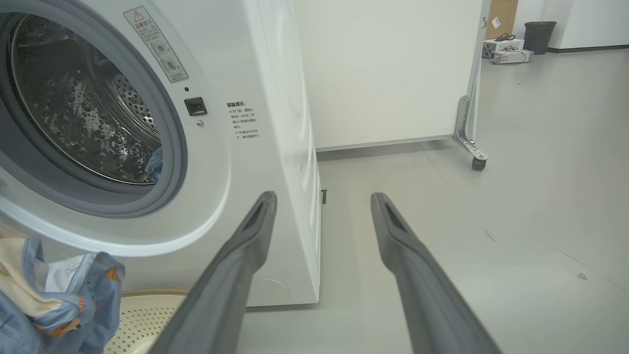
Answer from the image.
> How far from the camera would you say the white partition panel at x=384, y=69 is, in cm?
85.3 cm
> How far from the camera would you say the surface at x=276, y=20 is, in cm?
35.4 cm
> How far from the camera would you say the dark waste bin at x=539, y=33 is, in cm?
206.9 cm
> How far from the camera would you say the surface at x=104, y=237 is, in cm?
44.1 cm
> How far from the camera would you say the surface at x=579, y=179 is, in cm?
76.8 cm
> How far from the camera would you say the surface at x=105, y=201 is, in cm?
41.3 cm
